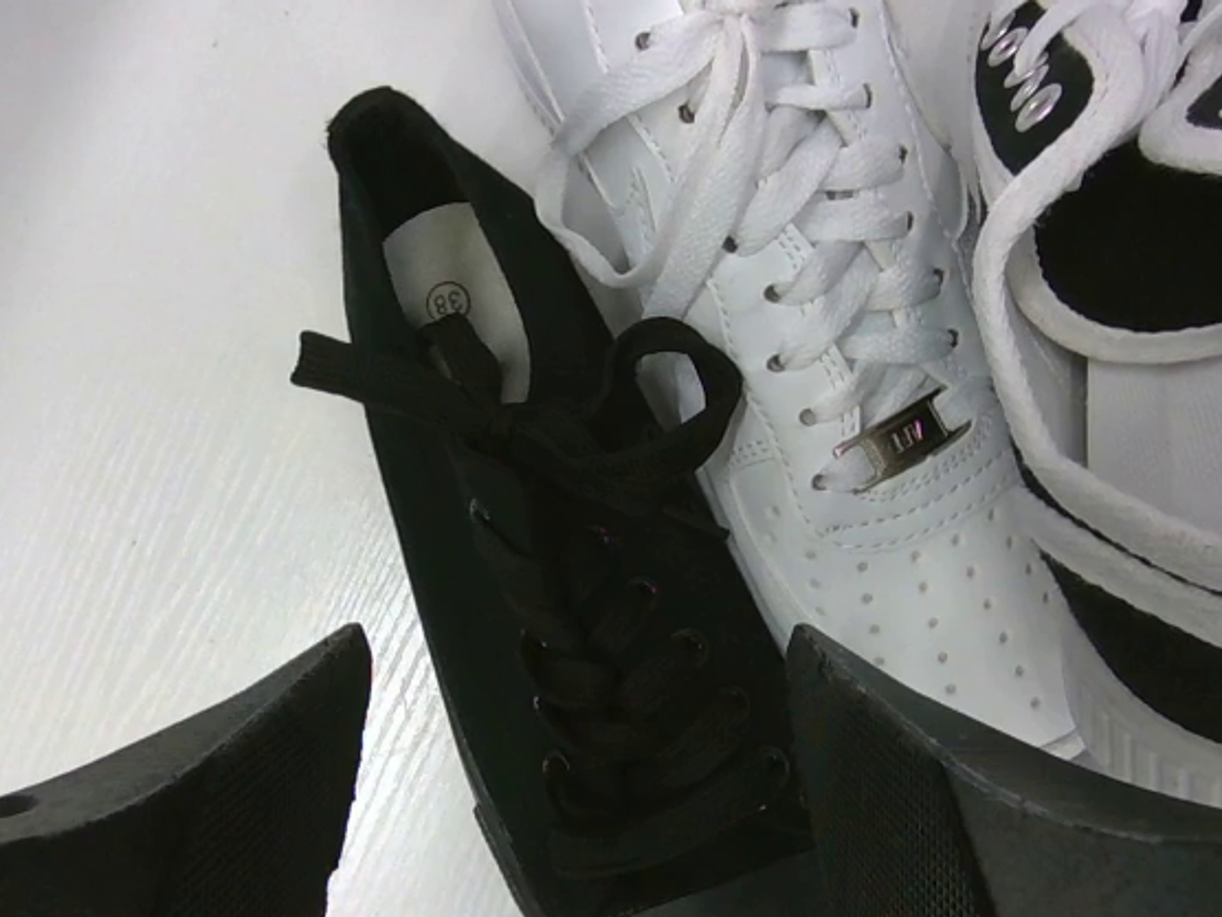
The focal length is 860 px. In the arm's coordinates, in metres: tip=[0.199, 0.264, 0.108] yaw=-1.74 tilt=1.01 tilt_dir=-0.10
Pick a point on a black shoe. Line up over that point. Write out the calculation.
Black shoe: pixel (612, 669)
Going straight down, the gripper lands at: (600, 649)
Gap right in the image ≈ 0.002 m
Gap up in the image ≈ -0.005 m
Image right, in the arm's axes = (cos(yaw), sin(yaw)) = (cos(-1.74), sin(-1.74)) = (-0.168, -0.986)
Image up, in the arm's axes = (-sin(yaw), cos(yaw)) = (0.986, -0.168)
Move = gap right × image right + gap up × image up = 0.002 × (-0.168, -0.986) + (-0.005) × (0.986, -0.168) = (-0.005, -0.001) m
Goal = tip + move = (0.199, 0.264) + (-0.005, -0.001) = (0.194, 0.263) m
Length of the move = √((-0.005)² + (-0.001)²) = 0.005 m
Lined up already (within 0.02 m)? 0.005 < 0.02, so yes
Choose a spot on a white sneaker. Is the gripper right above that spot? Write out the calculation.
White sneaker: pixel (776, 188)
Going straight down, the gripper lands at: (600, 649)
Gap right in the image ≈ 0.038 m
Gap up in the image ≈ 0.085 m
Image right, in the arm's axes = (cos(yaw), sin(yaw)) = (cos(-1.74), sin(-1.74)) = (-0.168, -0.986)
Image up, in the arm's axes = (-sin(yaw), cos(yaw)) = (0.986, -0.168)
Move = gap right × image right + gap up × image up = 0.038 × (-0.168, -0.986) + 0.085 × (0.986, -0.168) = (0.077, -0.052) m
Goal = tip + move = (0.199, 0.264) + (0.077, -0.052) = (0.276, 0.212) m
Length of the move = √(0.077² + (-0.052)²) = 0.093 m
Lined up (within 0.02 m)? 0.093 ≥ 0.02, so no
